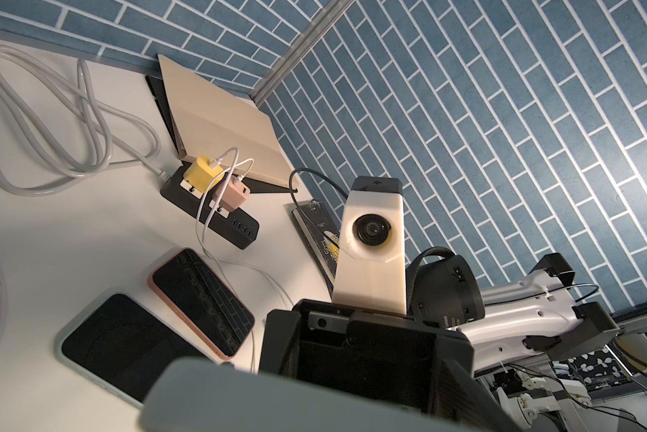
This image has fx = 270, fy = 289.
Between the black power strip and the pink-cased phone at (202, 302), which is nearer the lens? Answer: The pink-cased phone.
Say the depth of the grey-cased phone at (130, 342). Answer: 28.1 cm.
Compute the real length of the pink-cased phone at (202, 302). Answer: 14.5 cm.
